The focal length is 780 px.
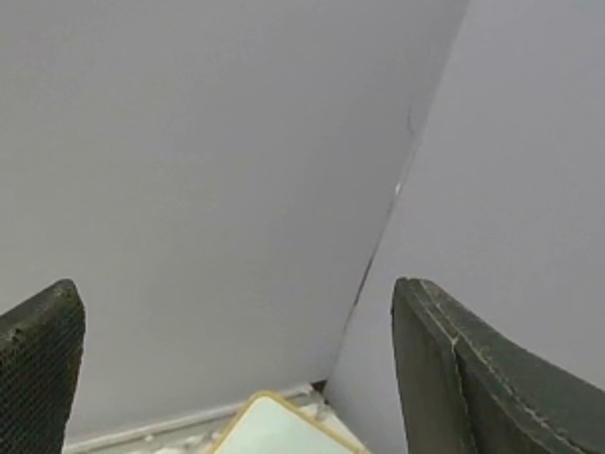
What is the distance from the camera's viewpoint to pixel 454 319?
0.12 m

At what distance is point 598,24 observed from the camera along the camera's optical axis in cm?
79.1

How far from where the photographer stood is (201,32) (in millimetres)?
715

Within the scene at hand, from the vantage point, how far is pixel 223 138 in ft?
2.61

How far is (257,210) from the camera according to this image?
88.4cm

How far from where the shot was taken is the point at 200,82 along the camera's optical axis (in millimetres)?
742

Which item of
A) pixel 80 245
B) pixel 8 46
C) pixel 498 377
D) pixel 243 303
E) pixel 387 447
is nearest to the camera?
pixel 498 377

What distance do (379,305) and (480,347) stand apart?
3.181 ft

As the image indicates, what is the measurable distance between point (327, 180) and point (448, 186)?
15.2 cm

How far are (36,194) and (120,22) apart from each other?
0.564ft

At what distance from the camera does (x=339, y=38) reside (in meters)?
0.82

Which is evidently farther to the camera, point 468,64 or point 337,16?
point 468,64

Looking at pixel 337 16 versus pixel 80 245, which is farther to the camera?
pixel 337 16

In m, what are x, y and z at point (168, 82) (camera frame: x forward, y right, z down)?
(0.720, -0.125, -0.135)

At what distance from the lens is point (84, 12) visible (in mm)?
633

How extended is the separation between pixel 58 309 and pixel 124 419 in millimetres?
847

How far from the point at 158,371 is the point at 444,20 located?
0.53 m

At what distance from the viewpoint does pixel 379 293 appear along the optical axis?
1.07m

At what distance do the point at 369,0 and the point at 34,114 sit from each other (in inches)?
14.58

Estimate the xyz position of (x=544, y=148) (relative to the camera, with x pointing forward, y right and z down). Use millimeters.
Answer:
(854, 262, -86)

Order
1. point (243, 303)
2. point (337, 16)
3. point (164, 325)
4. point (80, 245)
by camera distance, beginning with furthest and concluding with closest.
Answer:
point (243, 303)
point (164, 325)
point (337, 16)
point (80, 245)

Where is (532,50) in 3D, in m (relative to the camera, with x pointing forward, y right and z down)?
(0.853, 0.251, -0.193)

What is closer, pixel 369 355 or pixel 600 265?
pixel 600 265
